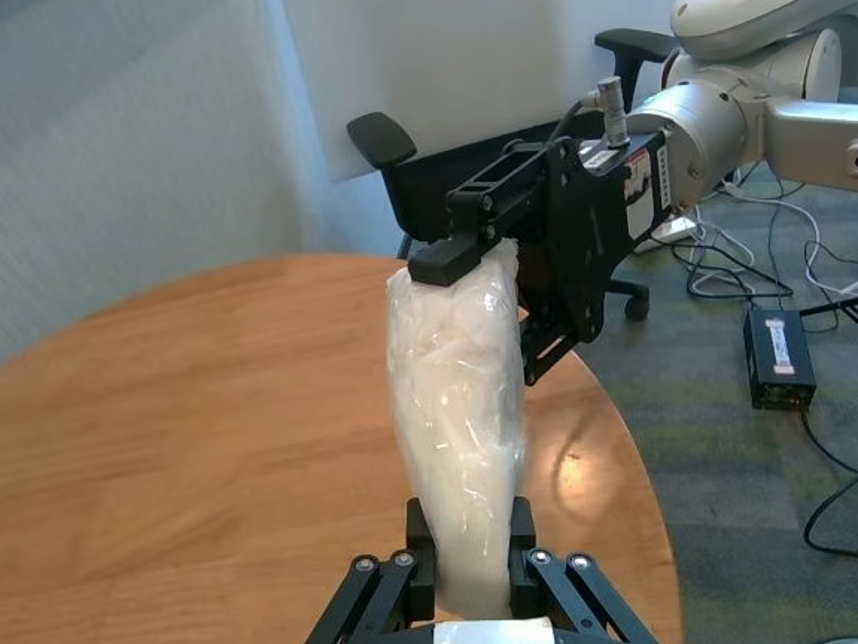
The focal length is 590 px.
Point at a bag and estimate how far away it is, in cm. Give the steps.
Pixel: (453, 391)
Edges: (397, 434), (525, 427)
Apparent size = √((525 - 397)² + (434 - 427)²) = 128 px
Actual size ≈ 3.9 cm
Distance from the camera = focal length × actual size / apparent size = 590 × 3.9 / 128 = 18.0 cm
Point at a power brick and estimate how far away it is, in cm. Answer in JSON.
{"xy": [779, 355], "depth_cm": 122.8}
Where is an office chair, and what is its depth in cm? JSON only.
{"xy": [389, 145], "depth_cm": 106.5}
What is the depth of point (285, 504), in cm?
35.8
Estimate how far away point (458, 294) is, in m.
0.198
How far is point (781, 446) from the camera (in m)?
1.153
